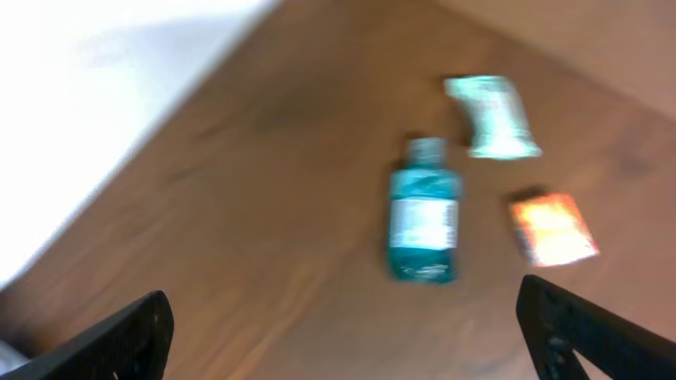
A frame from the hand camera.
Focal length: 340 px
In the approach direction, what's the distance between the fingertips and the green wipes packet located at (484, 93)? Approximately 15.8 inches.
How far from the tips of my gripper is the white barcode label located at (424, 215)? Approximately 13.2 inches.
I need to know whether the teal mouthwash bottle located at (426, 186) is less than 30 inches from the hand's fingertips. (Y/N) Y.
